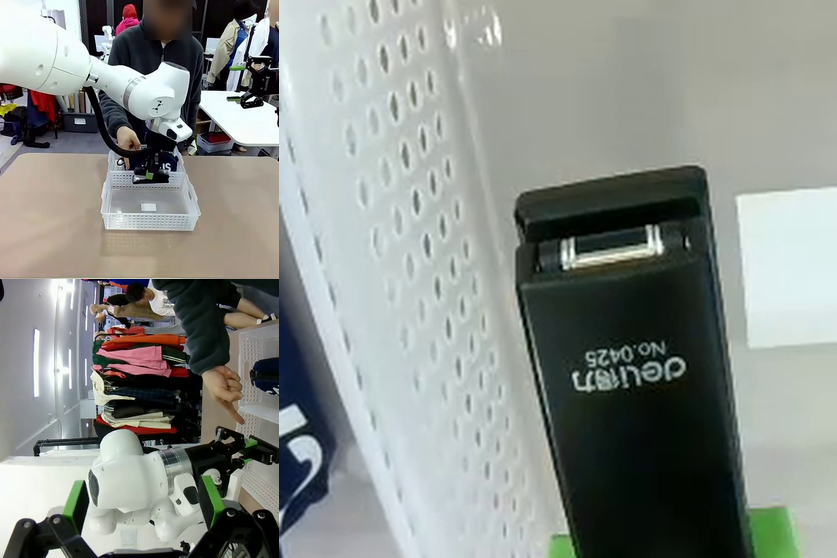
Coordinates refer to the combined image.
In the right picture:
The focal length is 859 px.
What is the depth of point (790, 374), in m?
0.264
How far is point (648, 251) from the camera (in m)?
0.117
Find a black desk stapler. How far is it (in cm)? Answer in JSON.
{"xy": [651, 464], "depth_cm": 12.1}
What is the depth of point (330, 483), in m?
0.296
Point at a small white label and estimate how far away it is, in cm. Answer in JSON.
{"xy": [804, 263], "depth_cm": 24.5}
